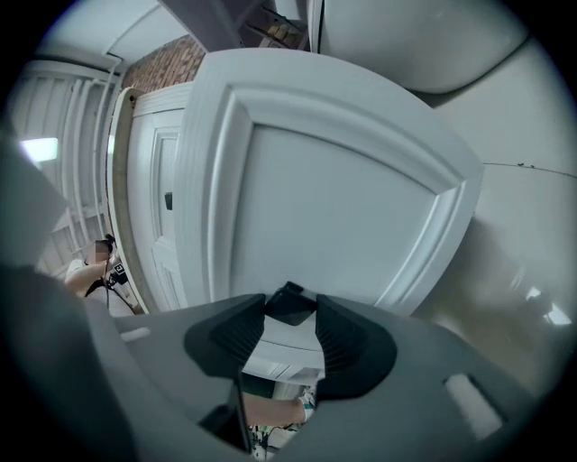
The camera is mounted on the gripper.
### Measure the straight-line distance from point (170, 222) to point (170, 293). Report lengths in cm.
I get 23.6 centimeters.

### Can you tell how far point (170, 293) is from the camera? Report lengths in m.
It's about 0.284 meters away.

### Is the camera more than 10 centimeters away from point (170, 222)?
Yep

